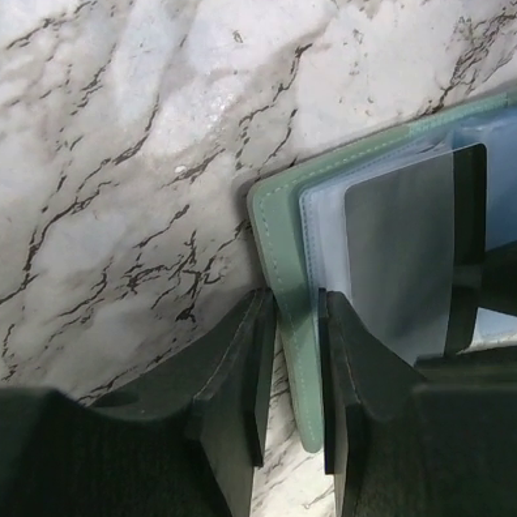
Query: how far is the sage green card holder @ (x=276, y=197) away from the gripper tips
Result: 3.2 centimeters
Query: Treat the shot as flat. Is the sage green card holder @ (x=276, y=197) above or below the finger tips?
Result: above
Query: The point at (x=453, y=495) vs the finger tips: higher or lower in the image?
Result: lower
